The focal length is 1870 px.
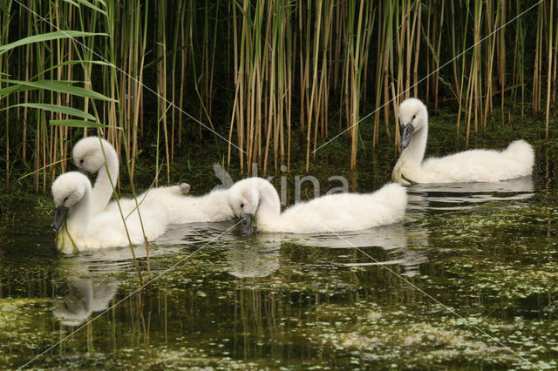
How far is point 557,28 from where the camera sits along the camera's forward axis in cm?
1708

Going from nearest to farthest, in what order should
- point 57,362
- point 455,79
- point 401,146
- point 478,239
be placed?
point 57,362
point 478,239
point 401,146
point 455,79

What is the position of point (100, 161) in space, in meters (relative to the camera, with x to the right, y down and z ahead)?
(-1.24, -0.17, 13.09)

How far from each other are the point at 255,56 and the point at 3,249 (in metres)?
3.93

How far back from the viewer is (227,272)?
10.4 meters

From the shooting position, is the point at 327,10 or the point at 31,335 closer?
the point at 31,335

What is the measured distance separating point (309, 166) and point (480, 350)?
9.20m

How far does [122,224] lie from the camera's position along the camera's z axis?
475 inches

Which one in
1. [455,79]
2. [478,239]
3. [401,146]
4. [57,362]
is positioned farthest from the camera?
[455,79]

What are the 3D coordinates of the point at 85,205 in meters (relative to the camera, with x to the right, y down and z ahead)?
(-1.20, 0.12, 11.66)

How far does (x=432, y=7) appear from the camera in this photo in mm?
19562

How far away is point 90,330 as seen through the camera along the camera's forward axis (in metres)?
8.38

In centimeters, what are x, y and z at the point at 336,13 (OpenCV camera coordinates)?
(60, -180, 1961)

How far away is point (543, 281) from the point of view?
955 cm

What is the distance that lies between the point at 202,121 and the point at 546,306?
1072 cm

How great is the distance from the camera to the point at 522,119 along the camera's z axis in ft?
65.7

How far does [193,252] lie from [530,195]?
12.4ft

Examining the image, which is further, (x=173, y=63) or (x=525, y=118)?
(x=525, y=118)

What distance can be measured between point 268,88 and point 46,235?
541cm

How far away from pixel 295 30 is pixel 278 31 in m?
2.55

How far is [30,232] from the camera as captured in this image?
12586 mm

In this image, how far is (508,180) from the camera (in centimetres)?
1574

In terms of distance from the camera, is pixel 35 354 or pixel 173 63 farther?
pixel 173 63
